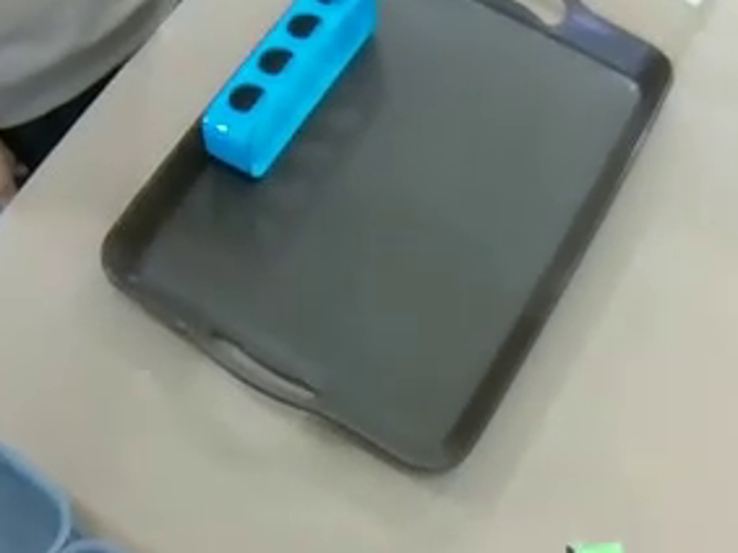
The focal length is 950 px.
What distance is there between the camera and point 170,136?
0.71 m

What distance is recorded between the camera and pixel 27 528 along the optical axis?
0.57 m

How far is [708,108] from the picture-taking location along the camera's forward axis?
73.9 cm

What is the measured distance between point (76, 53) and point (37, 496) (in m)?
0.39

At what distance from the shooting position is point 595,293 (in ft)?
2.19

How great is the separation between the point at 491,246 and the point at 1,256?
1.171 ft

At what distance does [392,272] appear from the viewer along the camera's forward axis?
2.173 feet

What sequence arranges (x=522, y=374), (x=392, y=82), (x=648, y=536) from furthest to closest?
(x=392, y=82) > (x=522, y=374) > (x=648, y=536)

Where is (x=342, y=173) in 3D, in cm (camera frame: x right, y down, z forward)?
(-1.8, -7.5, 69.3)

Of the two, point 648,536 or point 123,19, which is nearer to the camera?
point 648,536

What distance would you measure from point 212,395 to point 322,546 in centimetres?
12.6

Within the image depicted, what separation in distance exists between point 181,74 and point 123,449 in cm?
30.4

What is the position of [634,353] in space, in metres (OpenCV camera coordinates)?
(0.188, 0.052, 0.650)

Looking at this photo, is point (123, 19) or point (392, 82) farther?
point (123, 19)

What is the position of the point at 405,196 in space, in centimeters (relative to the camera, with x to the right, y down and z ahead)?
(2.7, -5.8, 68.8)

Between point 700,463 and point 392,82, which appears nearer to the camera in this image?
point 700,463

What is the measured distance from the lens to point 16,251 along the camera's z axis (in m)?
0.66

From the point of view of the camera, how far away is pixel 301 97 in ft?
2.23

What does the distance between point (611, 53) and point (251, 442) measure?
0.42m

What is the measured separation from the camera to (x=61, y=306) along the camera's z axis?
647 mm

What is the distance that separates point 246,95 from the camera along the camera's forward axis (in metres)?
0.66

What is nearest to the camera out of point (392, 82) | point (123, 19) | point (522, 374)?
point (522, 374)

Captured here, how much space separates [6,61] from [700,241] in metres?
0.57
